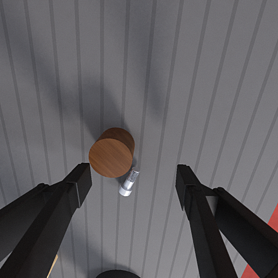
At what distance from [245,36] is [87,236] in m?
0.301

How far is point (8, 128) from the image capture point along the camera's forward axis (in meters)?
0.179

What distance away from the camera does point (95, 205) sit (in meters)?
0.212

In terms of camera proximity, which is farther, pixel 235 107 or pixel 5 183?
pixel 5 183

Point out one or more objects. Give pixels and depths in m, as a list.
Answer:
- bolt (128, 182): 0.182 m
- cylinder (112, 153): 0.145 m

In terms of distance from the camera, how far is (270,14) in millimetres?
132

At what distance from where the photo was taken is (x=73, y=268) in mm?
261

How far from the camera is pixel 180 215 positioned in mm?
211

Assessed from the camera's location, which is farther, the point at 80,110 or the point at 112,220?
the point at 112,220

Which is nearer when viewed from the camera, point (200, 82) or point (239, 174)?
point (200, 82)

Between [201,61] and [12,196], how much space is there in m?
0.279

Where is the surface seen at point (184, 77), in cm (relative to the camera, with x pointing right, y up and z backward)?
(4.4, 5.8, -15.2)

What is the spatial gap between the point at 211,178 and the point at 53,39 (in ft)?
0.721

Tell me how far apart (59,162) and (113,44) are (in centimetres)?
14.3

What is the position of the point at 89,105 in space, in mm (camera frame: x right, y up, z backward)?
(-52, 35, -165)

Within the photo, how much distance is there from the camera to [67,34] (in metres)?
0.144

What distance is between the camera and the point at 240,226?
89mm

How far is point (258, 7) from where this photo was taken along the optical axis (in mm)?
131
